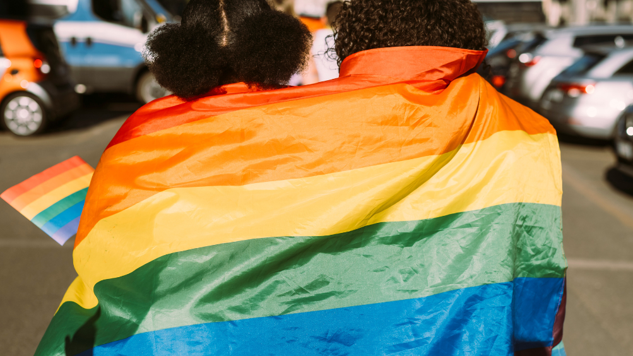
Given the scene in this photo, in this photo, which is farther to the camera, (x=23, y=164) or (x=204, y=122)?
(x=23, y=164)

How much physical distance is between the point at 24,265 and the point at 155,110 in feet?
12.5

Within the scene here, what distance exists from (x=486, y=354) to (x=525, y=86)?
10.9 m

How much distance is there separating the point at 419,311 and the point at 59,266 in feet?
13.1

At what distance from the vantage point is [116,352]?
1687 mm

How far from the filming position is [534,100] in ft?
38.5

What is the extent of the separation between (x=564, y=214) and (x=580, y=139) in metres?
4.90

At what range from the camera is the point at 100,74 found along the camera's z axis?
1290 centimetres

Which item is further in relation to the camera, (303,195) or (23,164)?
(23,164)

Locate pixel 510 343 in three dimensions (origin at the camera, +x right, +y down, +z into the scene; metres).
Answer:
(0.48, 0.41, 1.71)

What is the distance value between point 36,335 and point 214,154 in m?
2.77

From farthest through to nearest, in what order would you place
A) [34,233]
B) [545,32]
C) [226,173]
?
[545,32]
[34,233]
[226,173]

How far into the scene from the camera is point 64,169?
6.56ft

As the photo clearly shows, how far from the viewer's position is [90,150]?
926 centimetres

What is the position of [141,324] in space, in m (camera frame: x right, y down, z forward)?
(-0.42, 0.35, 1.68)

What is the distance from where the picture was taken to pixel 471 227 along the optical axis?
1693mm

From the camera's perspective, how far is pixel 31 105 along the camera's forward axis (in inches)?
406

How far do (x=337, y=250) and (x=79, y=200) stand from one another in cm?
79

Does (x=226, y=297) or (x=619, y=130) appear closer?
(x=226, y=297)

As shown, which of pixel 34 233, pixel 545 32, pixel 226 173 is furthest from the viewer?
pixel 545 32

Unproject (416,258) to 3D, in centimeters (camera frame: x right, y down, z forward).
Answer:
(24, 20, 170)

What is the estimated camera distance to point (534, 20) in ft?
84.8

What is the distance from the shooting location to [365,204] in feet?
5.51
